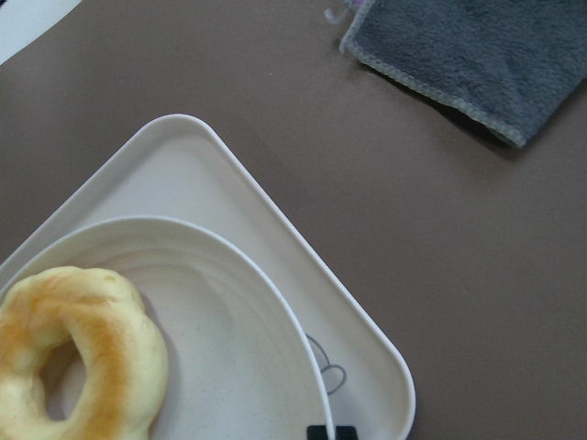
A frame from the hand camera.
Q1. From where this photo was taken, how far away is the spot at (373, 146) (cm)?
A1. Depth: 24 cm.

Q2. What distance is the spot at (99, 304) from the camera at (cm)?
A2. About 20 cm.

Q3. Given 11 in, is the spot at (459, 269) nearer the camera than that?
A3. Yes.

